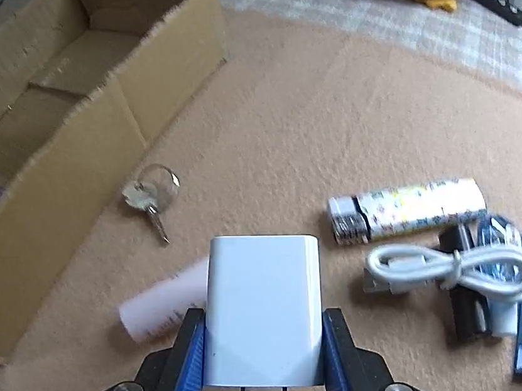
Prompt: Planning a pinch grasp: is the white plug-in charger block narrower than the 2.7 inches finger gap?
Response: Yep

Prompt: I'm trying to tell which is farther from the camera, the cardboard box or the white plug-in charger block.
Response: cardboard box

